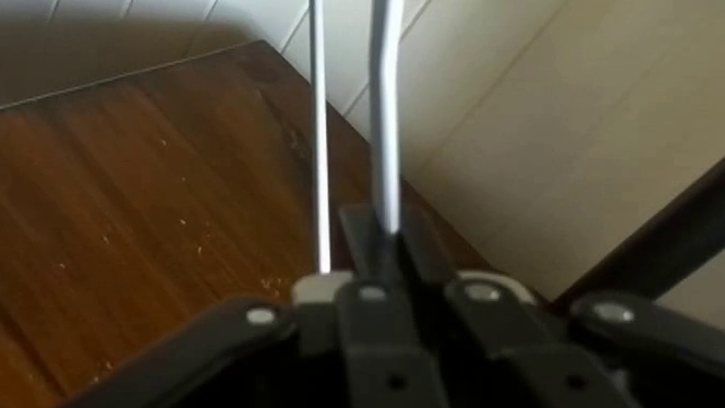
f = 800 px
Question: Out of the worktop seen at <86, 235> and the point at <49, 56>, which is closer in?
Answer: The worktop seen at <86, 235>

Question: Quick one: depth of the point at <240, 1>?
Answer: 70.4 cm

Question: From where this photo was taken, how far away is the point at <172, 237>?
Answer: 46.5 cm

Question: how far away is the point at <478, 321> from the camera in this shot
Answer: 12.5 cm

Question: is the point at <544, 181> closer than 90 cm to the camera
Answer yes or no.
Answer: Yes

